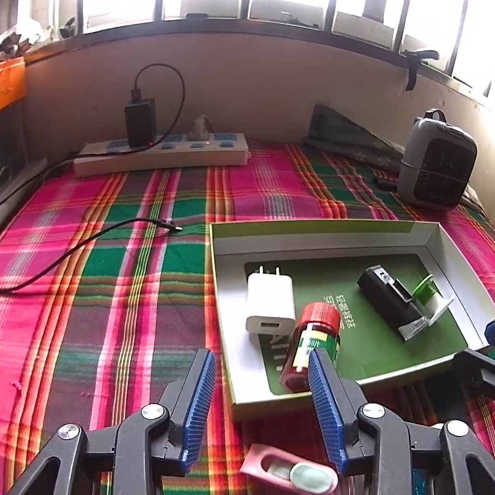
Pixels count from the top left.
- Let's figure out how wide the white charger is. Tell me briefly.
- Approximately 3.2 centimetres.
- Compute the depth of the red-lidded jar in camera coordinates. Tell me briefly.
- About 17.4 centimetres.
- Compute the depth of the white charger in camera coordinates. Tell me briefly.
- I'd estimate 18.8 centimetres.
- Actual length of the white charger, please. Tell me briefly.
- My estimate is 4.5 centimetres.
